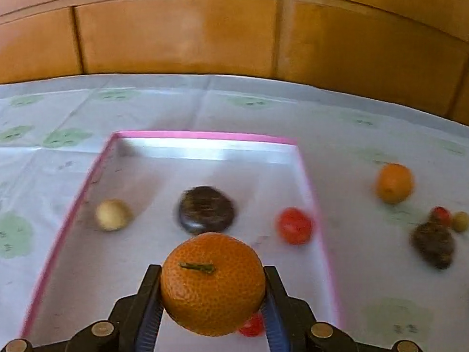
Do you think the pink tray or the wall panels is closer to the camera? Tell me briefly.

The pink tray is closer to the camera.

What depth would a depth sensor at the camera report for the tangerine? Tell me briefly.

It's about 3.7 inches away.

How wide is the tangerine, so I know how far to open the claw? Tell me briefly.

It measures about 1.5 inches.

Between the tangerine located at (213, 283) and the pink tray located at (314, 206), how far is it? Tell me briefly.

Looks like 6.0 inches.

